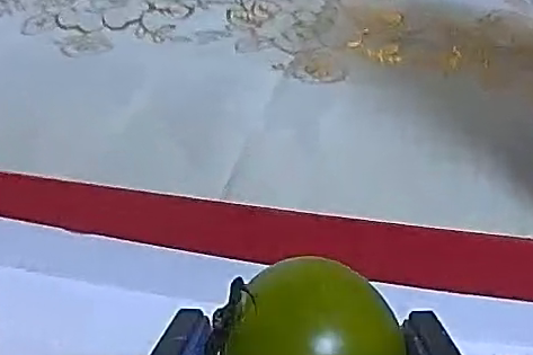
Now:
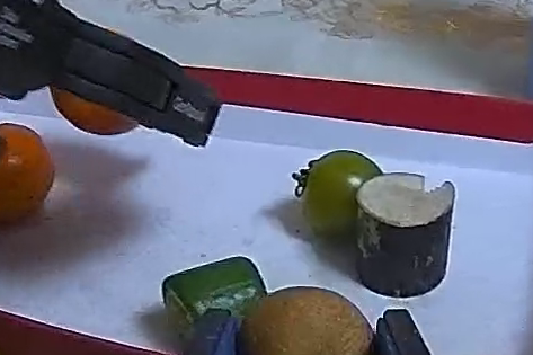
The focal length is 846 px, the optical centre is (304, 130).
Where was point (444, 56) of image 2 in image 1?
[444, 109]
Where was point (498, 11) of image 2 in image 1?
[518, 28]
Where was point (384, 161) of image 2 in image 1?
hidden
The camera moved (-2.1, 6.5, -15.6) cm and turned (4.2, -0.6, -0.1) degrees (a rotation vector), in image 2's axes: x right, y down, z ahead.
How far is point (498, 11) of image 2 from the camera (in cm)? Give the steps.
Same point in image 1: (518, 28)
Lens distortion: too large to triangulate
Depth by eye ~ 59.7 cm
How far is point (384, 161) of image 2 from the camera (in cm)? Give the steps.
Same point in image 1: hidden, so can't triangulate
Depth by eye ~ 38.6 cm
